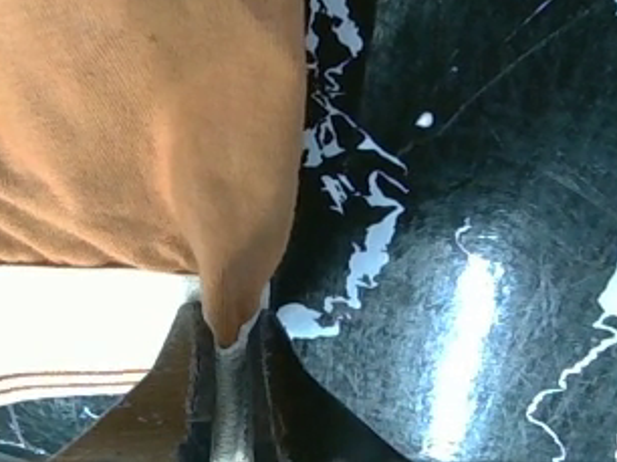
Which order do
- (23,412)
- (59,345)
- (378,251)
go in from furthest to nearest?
(23,412) > (59,345) > (378,251)

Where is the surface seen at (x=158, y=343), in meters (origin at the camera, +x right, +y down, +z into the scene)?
(-0.030, 0.022, 0.153)

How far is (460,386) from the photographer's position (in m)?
0.151

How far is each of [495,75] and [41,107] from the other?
0.068 m

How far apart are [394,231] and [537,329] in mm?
30

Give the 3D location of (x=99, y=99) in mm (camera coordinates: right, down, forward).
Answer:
(-32, -20, 118)

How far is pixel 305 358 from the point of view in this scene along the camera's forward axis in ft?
0.513

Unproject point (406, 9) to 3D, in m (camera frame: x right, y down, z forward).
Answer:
(0.013, -0.030, 0.107)

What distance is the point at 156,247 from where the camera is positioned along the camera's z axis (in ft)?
0.445

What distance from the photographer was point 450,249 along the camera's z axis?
131 mm

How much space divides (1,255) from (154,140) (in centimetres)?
4.9

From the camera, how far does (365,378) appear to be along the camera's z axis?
157 mm

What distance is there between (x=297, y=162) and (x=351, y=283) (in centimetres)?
3.3

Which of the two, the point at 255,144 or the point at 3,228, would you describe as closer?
the point at 255,144

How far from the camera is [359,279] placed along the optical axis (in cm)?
14.0

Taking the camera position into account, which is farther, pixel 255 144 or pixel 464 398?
pixel 464 398

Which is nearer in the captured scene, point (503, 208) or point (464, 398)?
point (503, 208)

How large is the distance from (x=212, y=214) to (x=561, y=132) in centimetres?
5.1

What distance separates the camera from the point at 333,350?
0.154m

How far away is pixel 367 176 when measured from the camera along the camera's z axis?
126mm

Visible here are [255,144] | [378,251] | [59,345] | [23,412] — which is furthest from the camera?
[23,412]

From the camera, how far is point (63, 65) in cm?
11.6
